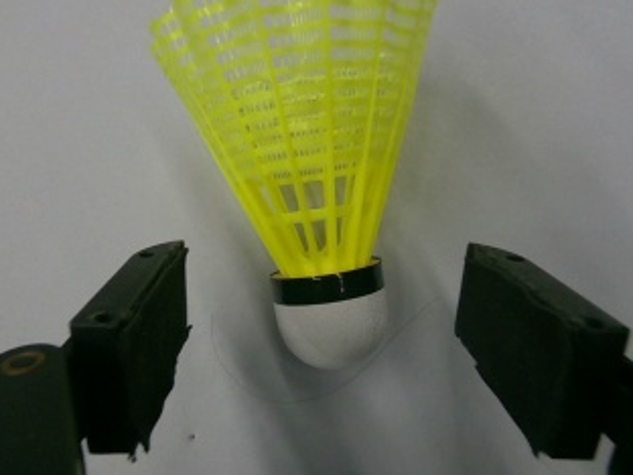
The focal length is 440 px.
The spot at <473, 108> is at a depth of thirteen centimetres.
Depth-wise, of the spot at <571, 228> and the spot at <380, 189>, the nearer is the spot at <380, 189>.
From the viewpoint of this photo, the spot at <157, 134> is thirteen centimetres away.
The spot at <380, 189> and the spot at <500, 439> sit about seven centimetres from each other.
